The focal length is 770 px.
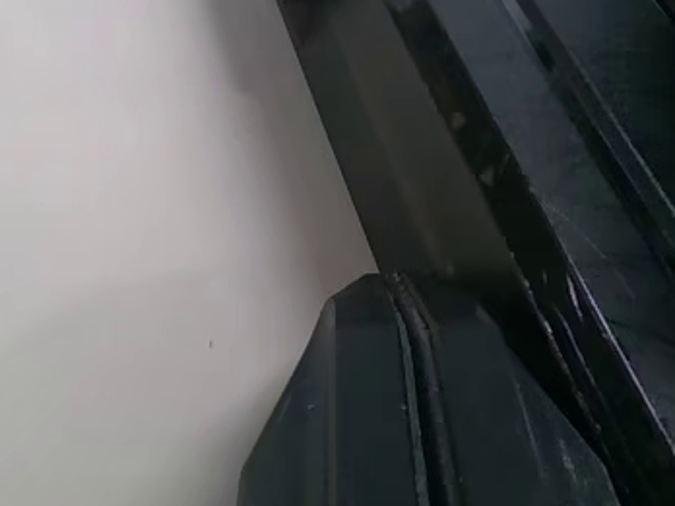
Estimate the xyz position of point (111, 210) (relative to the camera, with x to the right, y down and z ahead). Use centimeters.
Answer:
(-3.0, -0.6, 10.3)

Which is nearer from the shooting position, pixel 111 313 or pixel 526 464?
pixel 526 464

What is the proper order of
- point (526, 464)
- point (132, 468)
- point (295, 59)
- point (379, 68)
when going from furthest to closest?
point (295, 59)
point (379, 68)
point (132, 468)
point (526, 464)

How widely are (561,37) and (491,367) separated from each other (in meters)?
0.06

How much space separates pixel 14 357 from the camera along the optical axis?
8.7 cm

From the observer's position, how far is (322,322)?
0.251ft

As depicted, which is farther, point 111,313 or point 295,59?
point 295,59

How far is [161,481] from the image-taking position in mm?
84

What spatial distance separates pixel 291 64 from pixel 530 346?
7.5cm

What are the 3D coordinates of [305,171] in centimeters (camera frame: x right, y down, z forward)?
(-0.5, -1.3, 11.8)

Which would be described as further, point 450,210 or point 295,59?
point 295,59

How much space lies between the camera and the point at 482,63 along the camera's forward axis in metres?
0.10

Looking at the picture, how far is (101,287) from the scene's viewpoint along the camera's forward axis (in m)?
0.10

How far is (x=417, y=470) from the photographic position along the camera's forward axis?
0.199 feet

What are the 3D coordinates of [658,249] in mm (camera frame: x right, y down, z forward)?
(36, 0, 87)

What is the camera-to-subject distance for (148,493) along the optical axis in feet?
0.27

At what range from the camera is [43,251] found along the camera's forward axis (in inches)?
3.77

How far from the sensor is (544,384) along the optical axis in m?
0.08

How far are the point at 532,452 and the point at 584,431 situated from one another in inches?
0.49

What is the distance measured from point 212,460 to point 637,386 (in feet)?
0.15

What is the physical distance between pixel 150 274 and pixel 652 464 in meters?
0.06

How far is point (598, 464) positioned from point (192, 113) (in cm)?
8.0

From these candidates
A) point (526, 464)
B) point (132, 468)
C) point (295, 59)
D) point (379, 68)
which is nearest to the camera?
point (526, 464)
